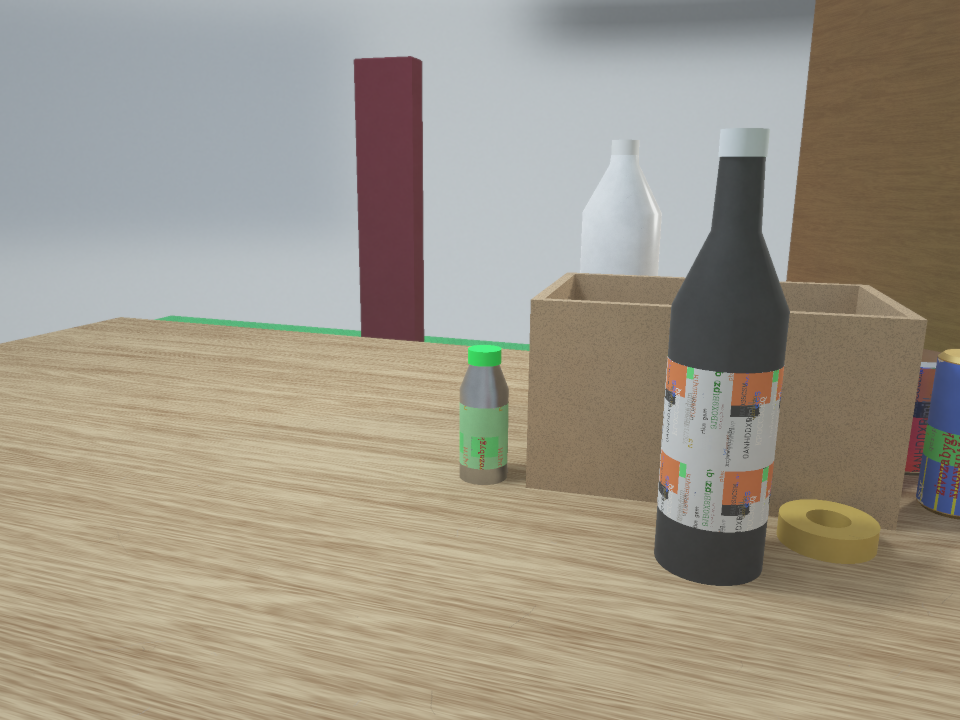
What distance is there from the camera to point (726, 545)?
1.672ft

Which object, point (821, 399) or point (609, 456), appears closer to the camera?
point (821, 399)

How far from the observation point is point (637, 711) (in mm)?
394

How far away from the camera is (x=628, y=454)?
0.645 meters

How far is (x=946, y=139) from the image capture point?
14.061ft

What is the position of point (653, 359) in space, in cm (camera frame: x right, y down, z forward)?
(14.2, 0.0, 62.2)

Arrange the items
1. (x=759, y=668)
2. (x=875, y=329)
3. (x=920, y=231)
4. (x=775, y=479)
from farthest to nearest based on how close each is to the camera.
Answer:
(x=920, y=231)
(x=775, y=479)
(x=875, y=329)
(x=759, y=668)

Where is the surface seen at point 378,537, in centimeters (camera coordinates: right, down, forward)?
(-7.8, 13.6, 58.1)

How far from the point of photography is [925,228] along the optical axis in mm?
4458

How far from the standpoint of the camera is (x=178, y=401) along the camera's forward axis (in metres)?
0.924

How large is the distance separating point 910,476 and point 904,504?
0.075 metres

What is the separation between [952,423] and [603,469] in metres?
0.280

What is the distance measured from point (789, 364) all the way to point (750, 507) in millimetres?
144

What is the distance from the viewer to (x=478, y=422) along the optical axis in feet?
2.194

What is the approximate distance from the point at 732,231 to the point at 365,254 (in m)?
1.884

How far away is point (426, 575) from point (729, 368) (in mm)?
248

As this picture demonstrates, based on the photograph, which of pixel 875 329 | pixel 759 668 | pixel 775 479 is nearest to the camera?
pixel 759 668

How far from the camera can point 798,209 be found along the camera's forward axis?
5.607 m

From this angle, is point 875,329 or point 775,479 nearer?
point 875,329

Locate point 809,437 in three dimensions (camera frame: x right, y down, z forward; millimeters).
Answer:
(262, 62, 603)

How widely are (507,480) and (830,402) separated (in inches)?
11.01

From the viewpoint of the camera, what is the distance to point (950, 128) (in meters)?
4.256
